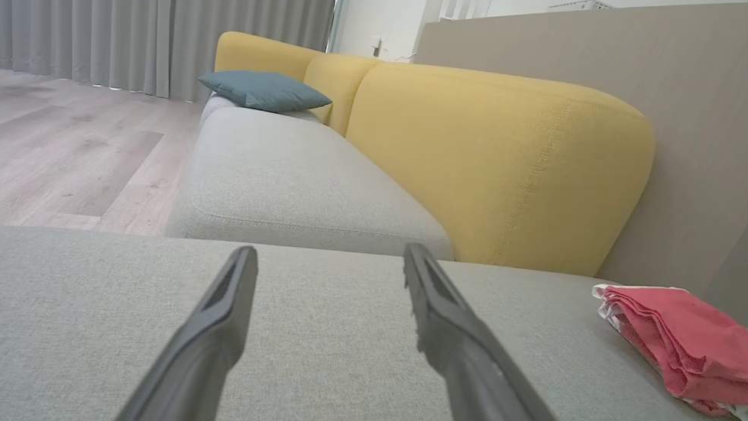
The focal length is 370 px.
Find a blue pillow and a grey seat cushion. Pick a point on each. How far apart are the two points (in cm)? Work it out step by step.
Blue pillow: at (268, 92), depth ≈ 166.0 cm
Grey seat cushion: at (282, 187), depth ≈ 73.6 cm
Gap in the image plane ≈ 54.5 cm
Depth gap = 166.0 - 73.6 = 92.4 cm
Distance = sqrt(gap in the image plane^2 + depth gap^2) = sqrt(54.5^2 + 92.4^2) = 107.3 cm
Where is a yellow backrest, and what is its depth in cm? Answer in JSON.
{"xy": [519, 153], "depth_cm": 69.8}
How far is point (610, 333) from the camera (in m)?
0.447
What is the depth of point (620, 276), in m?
0.790
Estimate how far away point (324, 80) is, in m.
2.134
